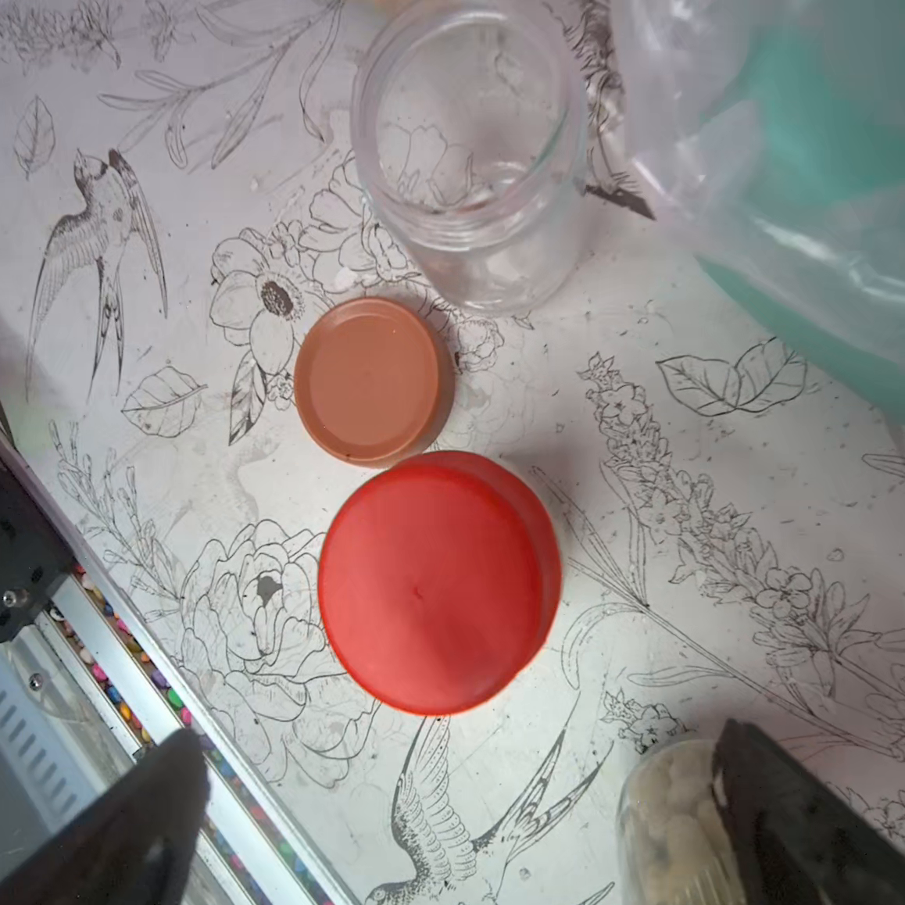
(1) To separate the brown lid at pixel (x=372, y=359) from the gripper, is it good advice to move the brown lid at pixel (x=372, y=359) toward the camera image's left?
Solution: yes
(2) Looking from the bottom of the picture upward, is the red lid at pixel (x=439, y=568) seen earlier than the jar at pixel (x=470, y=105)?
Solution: yes
